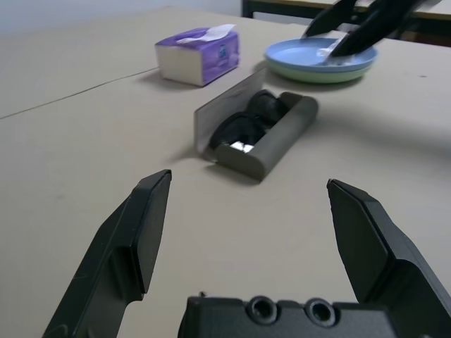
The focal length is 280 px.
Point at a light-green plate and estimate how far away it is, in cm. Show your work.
Position in the image: (299, 75)
Opposite edges: (271, 70), (361, 75)
Apparent size = √((361 - 271)² + (75 - 70)²) = 90 px
Real size ≈ 14.2 cm
Distance = focal length · real size / apparent size = 280 · 14.2 / 90 = 44.2 cm
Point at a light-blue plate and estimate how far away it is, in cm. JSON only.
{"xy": [297, 54], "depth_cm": 51.1}
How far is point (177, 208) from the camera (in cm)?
24.4
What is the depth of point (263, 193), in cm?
25.4
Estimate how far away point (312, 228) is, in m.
0.221
